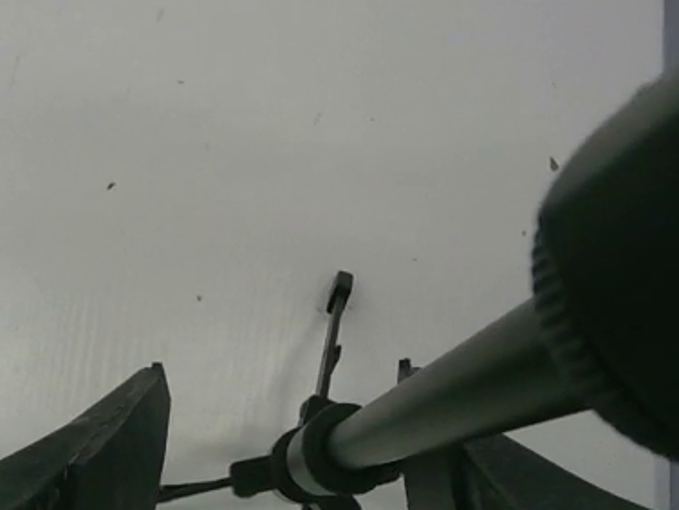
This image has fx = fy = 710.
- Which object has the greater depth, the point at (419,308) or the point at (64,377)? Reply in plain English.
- Of the point at (419,308) and the point at (64,377), the more remote from the camera is the point at (419,308).
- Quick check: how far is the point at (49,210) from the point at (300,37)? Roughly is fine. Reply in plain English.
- Taking depth into account, the point at (49,210) and the point at (300,37) are 15 cm apart.
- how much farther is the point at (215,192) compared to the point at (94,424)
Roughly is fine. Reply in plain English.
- The range offset of the point at (215,192) beyond the point at (94,424) is 22 cm.
